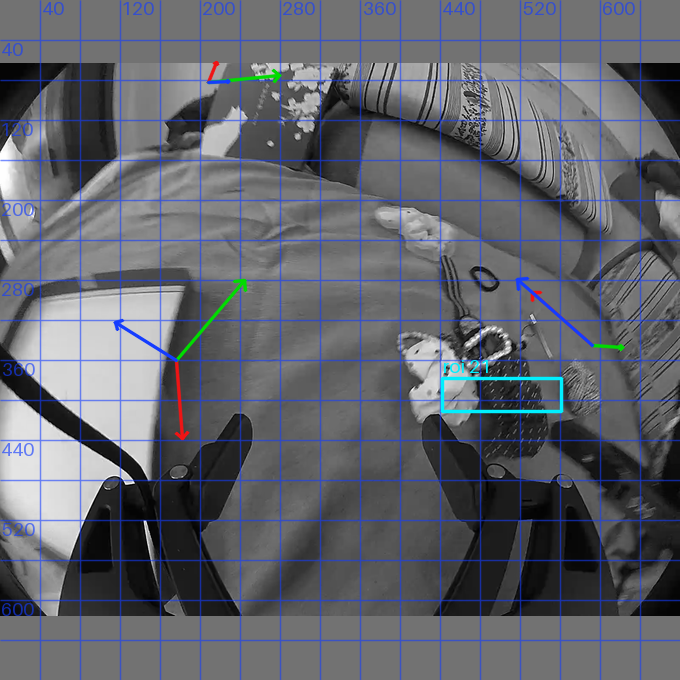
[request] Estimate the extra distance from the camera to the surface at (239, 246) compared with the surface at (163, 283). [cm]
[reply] 6.3
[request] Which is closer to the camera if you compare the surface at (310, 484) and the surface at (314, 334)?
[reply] surface at (310, 484)
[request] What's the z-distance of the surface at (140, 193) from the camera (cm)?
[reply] 29.9
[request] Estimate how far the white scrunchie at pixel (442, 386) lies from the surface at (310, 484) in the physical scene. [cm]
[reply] 11.0
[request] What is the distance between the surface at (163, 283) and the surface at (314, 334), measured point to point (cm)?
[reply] 15.3
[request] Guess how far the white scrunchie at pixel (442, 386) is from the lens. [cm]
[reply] 16.6
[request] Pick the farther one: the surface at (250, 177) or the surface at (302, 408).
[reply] surface at (250, 177)
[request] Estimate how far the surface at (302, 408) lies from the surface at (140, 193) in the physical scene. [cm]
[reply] 46.7
